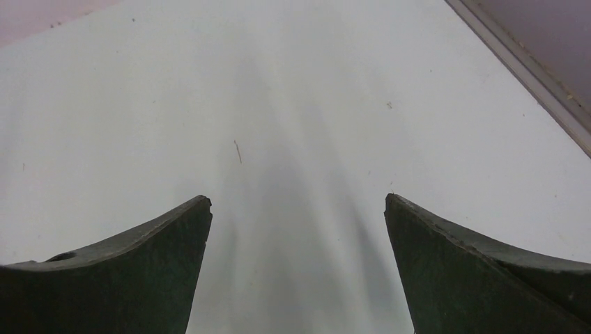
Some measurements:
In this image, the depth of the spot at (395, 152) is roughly 24 centimeters.
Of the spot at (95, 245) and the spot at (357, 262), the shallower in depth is the spot at (95, 245).
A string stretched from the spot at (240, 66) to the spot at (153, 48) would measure 13 centimeters.
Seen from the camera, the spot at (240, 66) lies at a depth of 32 centimeters.
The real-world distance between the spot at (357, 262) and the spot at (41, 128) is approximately 37 centimeters.
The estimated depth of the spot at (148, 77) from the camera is 34 centimeters.
